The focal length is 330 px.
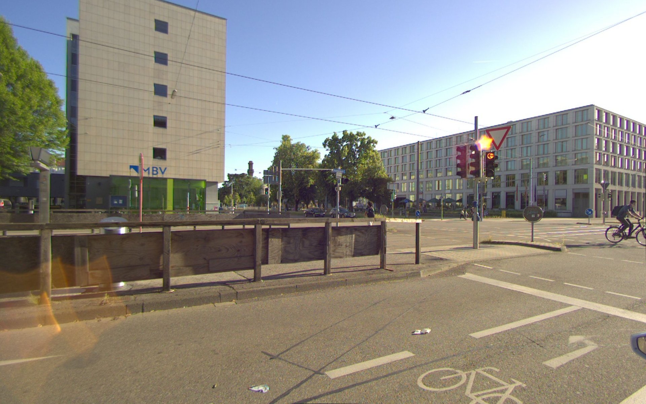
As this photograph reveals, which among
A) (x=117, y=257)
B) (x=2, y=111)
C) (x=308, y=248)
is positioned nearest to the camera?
(x=117, y=257)

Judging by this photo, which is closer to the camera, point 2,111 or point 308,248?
point 308,248

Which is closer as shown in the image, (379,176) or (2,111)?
(2,111)

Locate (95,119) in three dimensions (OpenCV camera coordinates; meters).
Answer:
(-22.84, -8.12, 32.86)

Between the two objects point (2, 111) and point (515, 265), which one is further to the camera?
point (2, 111)

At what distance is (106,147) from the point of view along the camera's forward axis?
33285 mm

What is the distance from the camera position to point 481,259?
8938 millimetres

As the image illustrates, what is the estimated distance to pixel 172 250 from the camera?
5.11 meters

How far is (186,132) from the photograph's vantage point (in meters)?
37.1

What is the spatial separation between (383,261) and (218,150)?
115ft

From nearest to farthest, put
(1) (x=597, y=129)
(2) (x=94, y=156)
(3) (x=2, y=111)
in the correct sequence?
(3) (x=2, y=111), (2) (x=94, y=156), (1) (x=597, y=129)

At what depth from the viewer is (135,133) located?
1360 inches

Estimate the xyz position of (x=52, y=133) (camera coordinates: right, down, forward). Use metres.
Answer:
(-23.10, -5.80, 28.07)

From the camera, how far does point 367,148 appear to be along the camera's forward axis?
6414 cm

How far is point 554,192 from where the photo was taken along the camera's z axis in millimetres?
75403

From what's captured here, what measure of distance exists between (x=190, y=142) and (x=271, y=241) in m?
35.3

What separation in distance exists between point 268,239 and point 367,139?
213ft

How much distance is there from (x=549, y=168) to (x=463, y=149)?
80544 millimetres

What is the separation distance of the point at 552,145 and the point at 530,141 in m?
5.12

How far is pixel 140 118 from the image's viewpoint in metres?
34.8

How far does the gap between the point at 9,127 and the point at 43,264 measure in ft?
91.3

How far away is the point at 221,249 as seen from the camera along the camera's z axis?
18.2 ft

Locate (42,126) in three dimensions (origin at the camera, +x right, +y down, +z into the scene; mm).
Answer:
(-23097, -6136, 27046)
